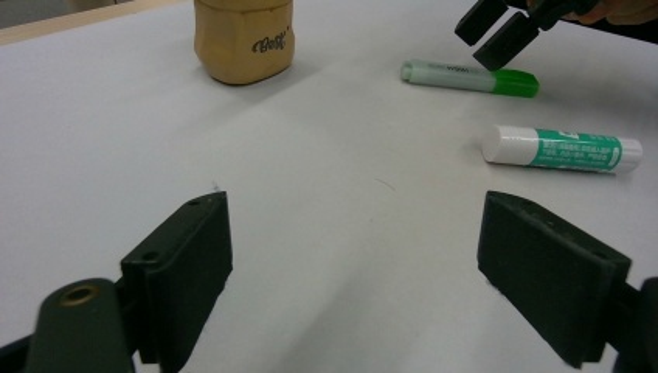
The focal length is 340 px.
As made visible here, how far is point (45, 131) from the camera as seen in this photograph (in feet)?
0.735

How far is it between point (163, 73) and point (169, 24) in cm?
10.8

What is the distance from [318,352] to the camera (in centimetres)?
14.1

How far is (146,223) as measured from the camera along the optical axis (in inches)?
7.06

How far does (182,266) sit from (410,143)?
0.665ft

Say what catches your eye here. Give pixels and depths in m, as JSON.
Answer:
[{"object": "cup", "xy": [242, 39], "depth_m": 0.251}, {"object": "highlighter", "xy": [469, 76], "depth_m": 0.293}]

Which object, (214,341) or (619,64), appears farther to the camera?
(619,64)

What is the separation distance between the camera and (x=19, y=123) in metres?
0.227

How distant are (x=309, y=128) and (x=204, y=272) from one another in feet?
0.595

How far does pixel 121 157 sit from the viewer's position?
0.212m

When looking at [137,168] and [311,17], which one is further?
[311,17]

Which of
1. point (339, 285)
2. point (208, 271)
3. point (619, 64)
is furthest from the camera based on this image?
point (619, 64)

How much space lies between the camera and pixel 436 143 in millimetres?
246

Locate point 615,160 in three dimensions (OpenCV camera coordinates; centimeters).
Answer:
(19.1, -1.7, 22.1)

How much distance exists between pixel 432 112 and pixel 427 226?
11.9 cm

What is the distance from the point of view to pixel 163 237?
0.072m

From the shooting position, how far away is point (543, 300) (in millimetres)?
75

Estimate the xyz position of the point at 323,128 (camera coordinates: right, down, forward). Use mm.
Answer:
(-3, -43, 249)
